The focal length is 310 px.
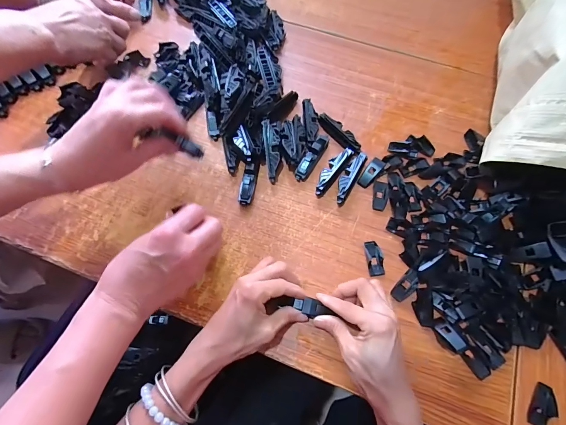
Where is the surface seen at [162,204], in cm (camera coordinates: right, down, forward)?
(-15.8, -1.1, 40.5)

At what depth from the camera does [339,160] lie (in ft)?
1.36

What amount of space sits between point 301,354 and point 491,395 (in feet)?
0.66

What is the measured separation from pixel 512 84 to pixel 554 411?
0.37 m

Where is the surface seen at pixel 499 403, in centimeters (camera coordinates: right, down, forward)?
(22.4, 19.7, 31.9)

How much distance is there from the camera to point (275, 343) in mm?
339

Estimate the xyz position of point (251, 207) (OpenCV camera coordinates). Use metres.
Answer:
(-0.042, -0.007, 0.407)

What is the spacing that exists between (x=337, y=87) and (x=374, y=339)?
37.1 centimetres

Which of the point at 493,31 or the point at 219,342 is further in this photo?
the point at 493,31

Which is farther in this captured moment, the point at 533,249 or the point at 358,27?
the point at 358,27

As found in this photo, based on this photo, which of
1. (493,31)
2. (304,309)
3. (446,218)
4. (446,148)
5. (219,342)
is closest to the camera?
(219,342)

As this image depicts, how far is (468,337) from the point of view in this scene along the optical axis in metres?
0.34

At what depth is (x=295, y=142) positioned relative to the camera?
16.48 inches

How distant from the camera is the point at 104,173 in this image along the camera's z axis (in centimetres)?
32.1

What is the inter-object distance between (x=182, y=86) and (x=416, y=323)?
44.9cm

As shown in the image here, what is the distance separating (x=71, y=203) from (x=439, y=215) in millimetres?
475

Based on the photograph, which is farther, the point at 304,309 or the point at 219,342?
the point at 304,309

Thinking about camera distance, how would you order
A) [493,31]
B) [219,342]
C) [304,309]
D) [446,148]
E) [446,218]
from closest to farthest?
[219,342], [304,309], [446,218], [446,148], [493,31]

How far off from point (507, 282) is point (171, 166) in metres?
0.44

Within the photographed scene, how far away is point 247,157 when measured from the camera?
40.5cm

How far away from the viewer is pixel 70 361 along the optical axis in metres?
0.24

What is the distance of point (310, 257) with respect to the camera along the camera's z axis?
0.38 metres

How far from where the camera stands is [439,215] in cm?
39.7
